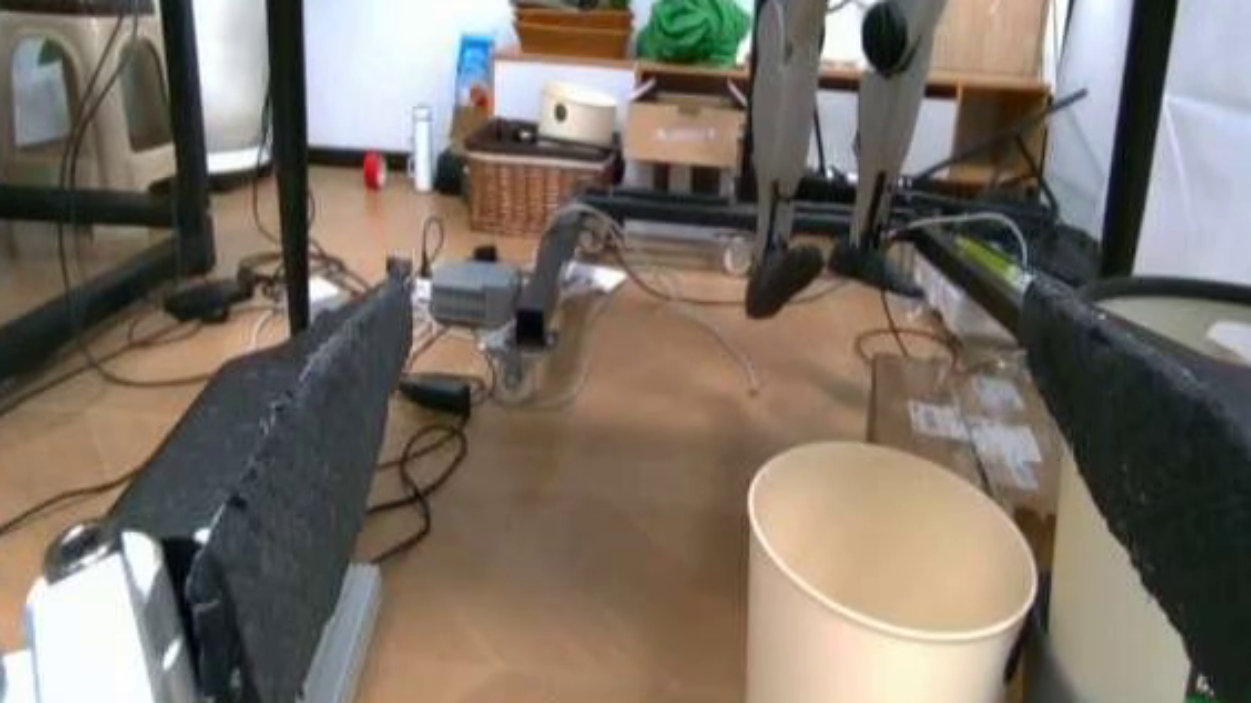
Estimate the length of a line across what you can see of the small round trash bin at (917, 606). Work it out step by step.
Real size ≈ 21.0 cm
Edges: (751, 604), (1029, 608)
Size in the image = √((1029 - 751)² + (608 - 604)²) = 278 px
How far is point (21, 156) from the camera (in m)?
1.899
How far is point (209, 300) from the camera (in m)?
1.538
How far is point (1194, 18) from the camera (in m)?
1.646
